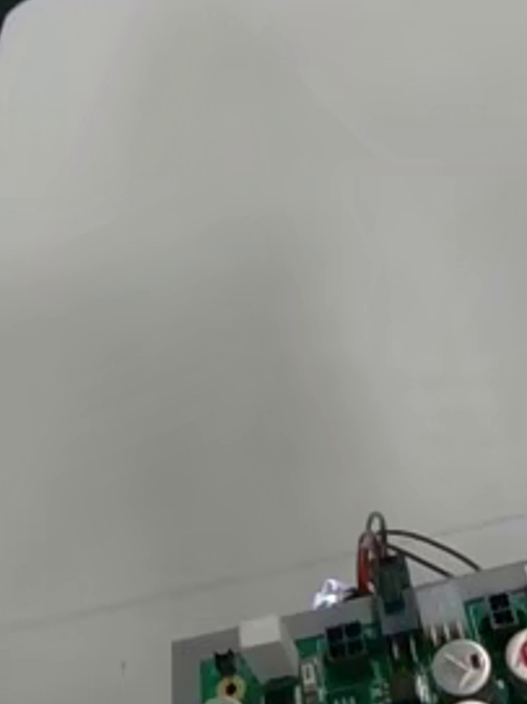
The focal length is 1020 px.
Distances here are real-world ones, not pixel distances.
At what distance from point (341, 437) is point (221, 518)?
0.083 meters

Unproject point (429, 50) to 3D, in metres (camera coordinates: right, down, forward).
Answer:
(0.146, -0.264, 0.886)

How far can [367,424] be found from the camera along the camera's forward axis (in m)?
0.594

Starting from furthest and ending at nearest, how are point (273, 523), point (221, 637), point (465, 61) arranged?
point (465, 61) → point (273, 523) → point (221, 637)

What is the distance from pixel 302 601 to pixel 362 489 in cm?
7.4

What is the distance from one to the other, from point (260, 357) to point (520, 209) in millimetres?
211

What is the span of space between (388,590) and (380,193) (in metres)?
0.472

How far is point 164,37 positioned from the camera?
104.6cm

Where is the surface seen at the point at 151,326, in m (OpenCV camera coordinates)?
(-0.076, -0.018, 0.717)

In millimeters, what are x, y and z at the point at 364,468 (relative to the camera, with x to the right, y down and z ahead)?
(57, 66, 572)

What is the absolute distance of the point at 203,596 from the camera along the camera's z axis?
539mm

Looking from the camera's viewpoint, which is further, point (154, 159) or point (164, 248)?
point (154, 159)

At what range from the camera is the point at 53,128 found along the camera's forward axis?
0.970 m

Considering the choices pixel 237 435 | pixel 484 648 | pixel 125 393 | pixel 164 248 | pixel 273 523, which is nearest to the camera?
pixel 484 648

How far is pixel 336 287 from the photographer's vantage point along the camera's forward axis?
693 mm

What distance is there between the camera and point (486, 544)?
512mm

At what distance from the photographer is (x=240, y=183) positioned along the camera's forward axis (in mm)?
815

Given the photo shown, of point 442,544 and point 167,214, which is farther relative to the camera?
point 167,214

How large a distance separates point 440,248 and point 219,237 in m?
0.172

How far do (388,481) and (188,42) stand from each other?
2.018 feet

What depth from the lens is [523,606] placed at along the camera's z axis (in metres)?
0.326

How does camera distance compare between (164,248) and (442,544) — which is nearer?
(442,544)

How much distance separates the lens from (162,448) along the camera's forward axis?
0.629 metres
